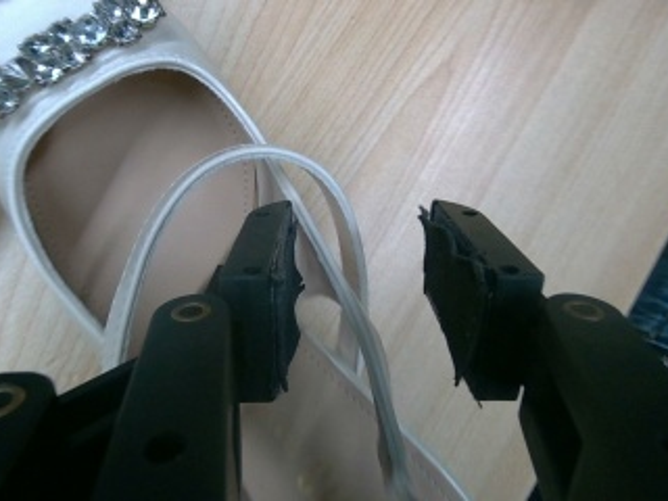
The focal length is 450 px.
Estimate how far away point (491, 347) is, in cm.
8.1
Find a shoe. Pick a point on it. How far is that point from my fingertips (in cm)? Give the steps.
Where the fingertips would meet: at (352, 231), depth ≈ 10.8 cm
Shoe: at (103, 109), depth ≈ 15.0 cm
Ahead = object depth − fingertip depth = 15.0 − 10.8 = 4.2 cm
Right of the fingertips ≈ -8.1 cm
Down from the fingertips ≈ -4.2 cm
Straight-line distance = √(ahead² + right² + down²) = √(4.2² + (-8.1)² + (-4.2)²) = 10.0 cm
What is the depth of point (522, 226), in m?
0.18
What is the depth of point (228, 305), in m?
0.08
